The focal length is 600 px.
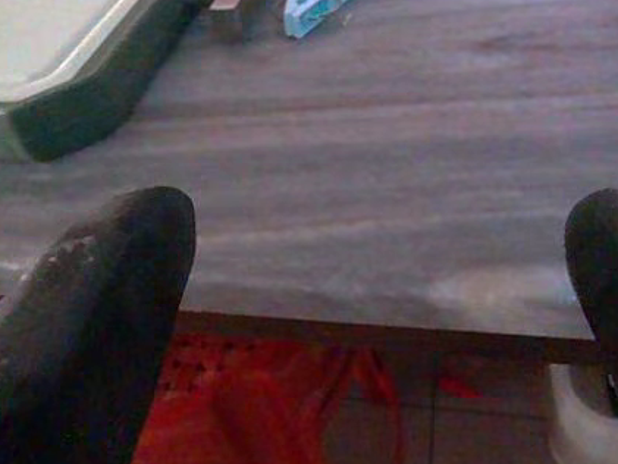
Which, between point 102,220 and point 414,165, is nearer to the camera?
point 102,220

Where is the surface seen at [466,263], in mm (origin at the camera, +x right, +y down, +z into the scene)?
(39, 8, 148)

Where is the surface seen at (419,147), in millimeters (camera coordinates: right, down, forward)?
(33, -25, 177)

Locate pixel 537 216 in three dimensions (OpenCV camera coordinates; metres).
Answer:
(0.060, -0.004, 0.155)

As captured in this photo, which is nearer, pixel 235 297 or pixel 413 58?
pixel 235 297

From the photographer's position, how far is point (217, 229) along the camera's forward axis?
0.165 meters

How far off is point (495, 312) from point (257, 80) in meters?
0.118

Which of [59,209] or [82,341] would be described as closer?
[82,341]

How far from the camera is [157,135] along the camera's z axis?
19.8cm

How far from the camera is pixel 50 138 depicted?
196 mm

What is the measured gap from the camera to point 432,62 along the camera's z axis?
0.207 metres

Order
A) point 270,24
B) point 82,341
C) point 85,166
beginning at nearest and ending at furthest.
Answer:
point 82,341, point 85,166, point 270,24

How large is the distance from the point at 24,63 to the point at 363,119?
122 mm

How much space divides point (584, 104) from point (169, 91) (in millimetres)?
141

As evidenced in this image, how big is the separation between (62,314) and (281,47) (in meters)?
0.179

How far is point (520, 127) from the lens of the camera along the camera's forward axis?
0.178 m

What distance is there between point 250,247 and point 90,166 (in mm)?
68

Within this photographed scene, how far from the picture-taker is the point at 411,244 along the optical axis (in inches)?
6.07

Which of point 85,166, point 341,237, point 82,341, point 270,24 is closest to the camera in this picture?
point 82,341

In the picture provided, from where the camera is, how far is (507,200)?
0.523 feet

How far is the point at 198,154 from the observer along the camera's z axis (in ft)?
0.617

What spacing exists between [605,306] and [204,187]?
12.0cm

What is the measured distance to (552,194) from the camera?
159 millimetres
